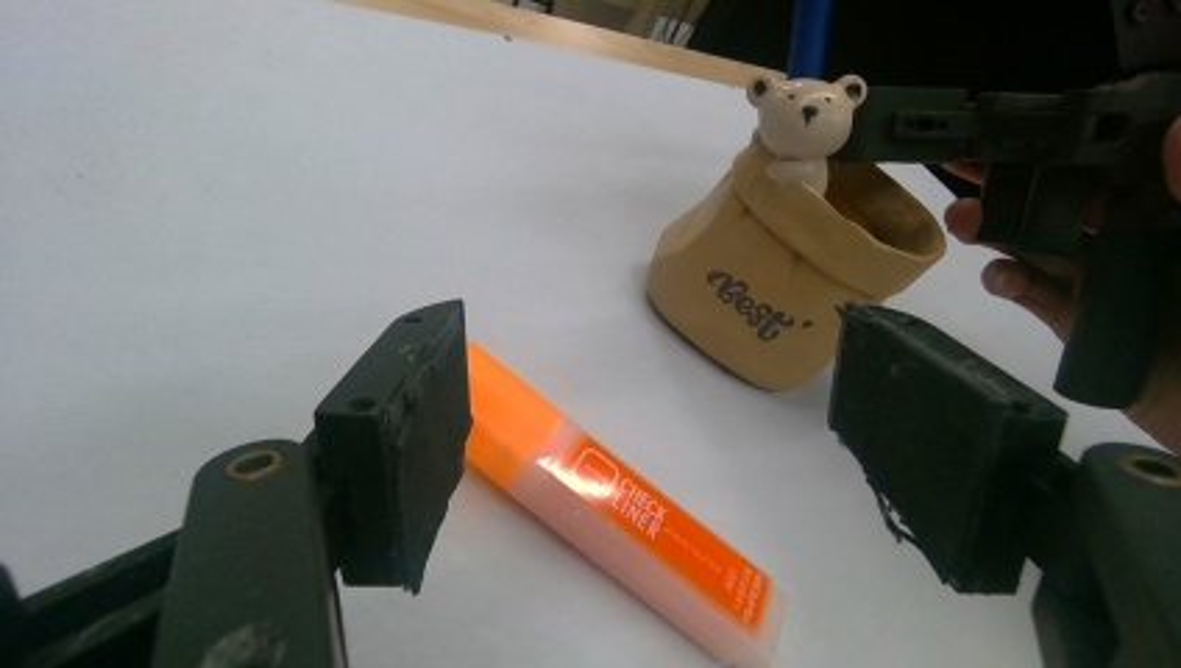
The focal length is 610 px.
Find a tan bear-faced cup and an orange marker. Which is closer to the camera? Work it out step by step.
Tan bear-faced cup: pixel (806, 237), depth: about 19.5 cm
Orange marker: pixel (692, 577), depth: about 15.4 cm
Comparison: 15.4 < 19.5
Closer to the camera: orange marker
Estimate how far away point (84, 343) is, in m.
0.146
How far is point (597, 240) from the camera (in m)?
0.264
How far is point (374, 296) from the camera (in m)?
0.192
